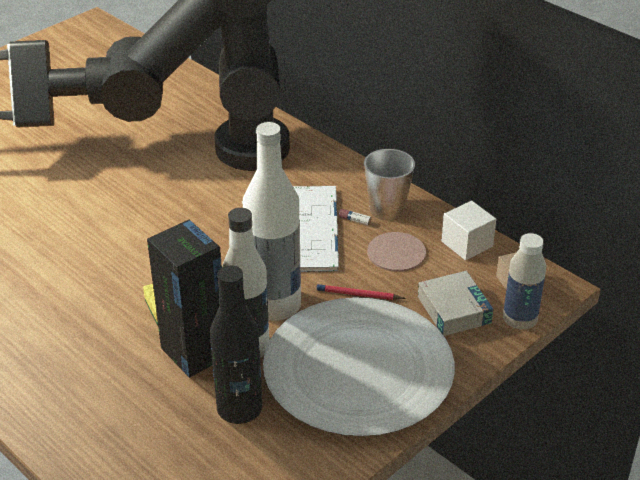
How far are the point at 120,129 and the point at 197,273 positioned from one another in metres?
0.634

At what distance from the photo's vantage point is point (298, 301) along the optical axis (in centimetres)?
161.6

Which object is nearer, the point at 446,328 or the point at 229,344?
the point at 229,344

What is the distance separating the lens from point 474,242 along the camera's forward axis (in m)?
1.697

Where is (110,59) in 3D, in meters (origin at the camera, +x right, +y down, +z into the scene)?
(-0.332, -0.286, 1.800)

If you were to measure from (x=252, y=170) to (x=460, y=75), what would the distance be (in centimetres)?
41.9

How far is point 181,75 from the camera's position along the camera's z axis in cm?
212.0

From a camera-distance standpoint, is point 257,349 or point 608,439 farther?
point 608,439

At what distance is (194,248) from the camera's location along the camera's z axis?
1425 millimetres

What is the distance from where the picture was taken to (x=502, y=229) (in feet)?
6.935

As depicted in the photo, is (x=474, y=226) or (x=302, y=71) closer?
(x=474, y=226)

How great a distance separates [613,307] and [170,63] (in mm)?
877

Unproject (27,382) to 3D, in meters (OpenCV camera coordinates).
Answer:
(-0.391, 0.191, 1.519)

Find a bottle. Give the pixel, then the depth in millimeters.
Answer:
[525, 284], 1541 millimeters

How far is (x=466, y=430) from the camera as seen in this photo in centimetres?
250.1

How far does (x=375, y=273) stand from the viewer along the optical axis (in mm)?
1687

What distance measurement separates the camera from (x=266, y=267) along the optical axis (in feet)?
5.075

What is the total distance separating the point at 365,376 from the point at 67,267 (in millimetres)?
495

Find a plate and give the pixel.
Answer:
(358, 366)
